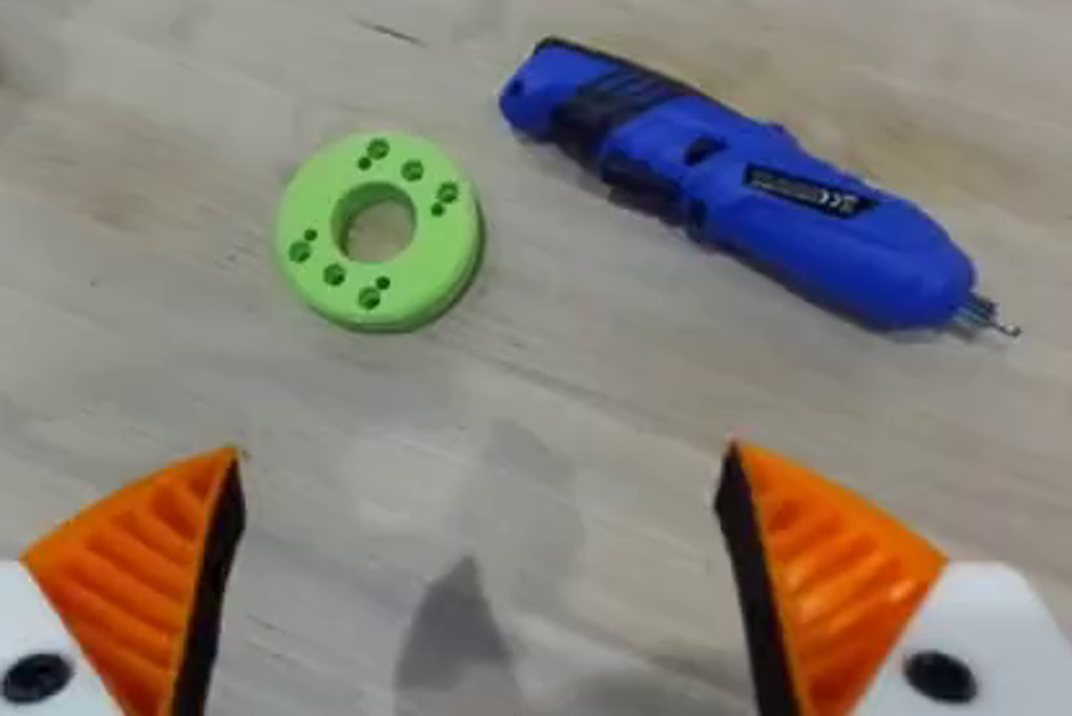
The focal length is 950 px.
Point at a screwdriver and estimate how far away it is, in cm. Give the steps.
Pixel: (737, 182)
Edge pixels: (523, 65), (1015, 335)
Apparent size = √((1015 − 523)² + (335 − 65)²) = 561 px
Physical size ≈ 23.3 cm
Distance from the camera = focal length × physical size / apparent size = 950 × 23.3 / 561 = 39.5 cm
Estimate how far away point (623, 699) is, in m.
0.376
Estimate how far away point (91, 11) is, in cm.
47.4
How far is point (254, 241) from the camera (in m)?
0.436
